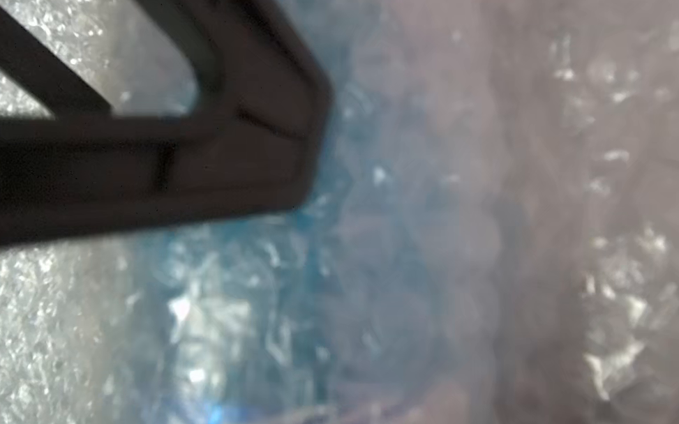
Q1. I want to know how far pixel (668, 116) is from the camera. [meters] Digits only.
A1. 0.099

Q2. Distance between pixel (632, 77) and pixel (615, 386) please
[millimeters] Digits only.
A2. 57

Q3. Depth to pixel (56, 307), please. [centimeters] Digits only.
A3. 14.5

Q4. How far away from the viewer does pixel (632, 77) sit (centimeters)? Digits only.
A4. 10.1

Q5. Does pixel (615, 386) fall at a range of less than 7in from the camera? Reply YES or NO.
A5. YES.

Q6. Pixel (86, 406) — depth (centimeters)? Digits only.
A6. 13.8

